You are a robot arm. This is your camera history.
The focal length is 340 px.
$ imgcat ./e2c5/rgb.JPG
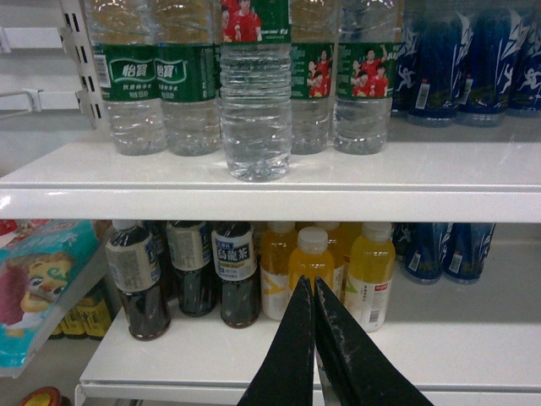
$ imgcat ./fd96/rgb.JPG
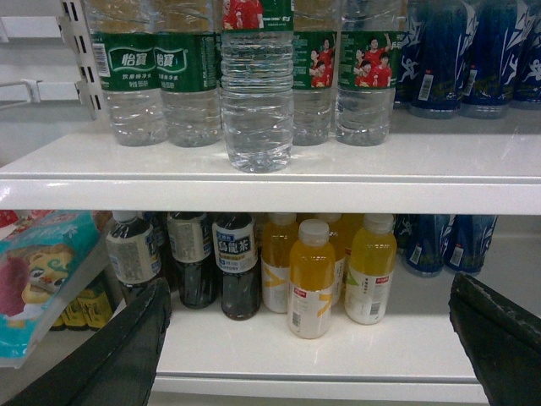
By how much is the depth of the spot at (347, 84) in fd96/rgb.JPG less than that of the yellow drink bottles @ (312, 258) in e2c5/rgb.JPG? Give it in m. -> 0.088m
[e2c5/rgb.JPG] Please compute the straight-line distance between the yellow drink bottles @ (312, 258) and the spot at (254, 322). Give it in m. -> 0.181m
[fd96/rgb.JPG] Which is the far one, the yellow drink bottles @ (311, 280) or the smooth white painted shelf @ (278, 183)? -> the yellow drink bottles
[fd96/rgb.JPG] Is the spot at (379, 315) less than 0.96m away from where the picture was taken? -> yes
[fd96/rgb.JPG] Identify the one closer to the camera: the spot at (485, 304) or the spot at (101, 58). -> the spot at (485, 304)
